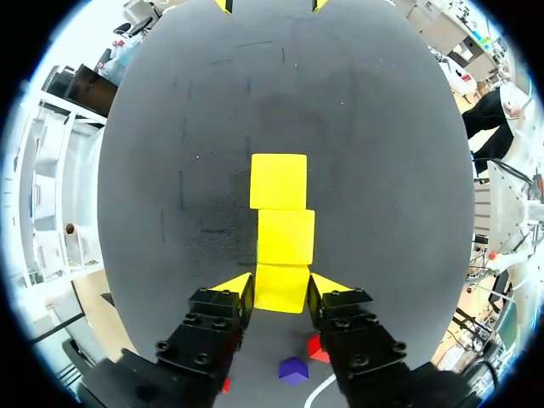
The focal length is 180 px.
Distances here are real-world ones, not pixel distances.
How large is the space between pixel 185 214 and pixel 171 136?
0.10 meters

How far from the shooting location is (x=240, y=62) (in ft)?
0.60

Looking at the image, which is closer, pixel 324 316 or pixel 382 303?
pixel 324 316

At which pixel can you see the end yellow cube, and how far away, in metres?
(282, 293), 0.095 metres

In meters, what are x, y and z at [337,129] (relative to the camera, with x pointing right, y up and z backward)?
(0.064, 0.089, -0.182)

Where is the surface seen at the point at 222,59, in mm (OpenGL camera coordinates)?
(-84, 215, -183)

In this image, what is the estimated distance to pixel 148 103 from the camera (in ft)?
0.62

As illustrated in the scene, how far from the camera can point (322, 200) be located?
0.18 metres

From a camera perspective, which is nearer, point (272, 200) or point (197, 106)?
point (272, 200)

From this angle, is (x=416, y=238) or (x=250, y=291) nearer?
(x=250, y=291)

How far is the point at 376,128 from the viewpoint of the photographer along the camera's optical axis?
18.0 centimetres

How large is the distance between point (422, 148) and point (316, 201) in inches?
6.89

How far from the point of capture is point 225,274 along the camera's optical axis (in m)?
0.19

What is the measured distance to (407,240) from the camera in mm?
182

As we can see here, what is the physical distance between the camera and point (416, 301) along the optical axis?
18.2cm

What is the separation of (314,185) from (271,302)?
12.5 centimetres

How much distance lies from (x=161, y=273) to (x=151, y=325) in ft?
0.41

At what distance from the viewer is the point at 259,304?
0.313 feet
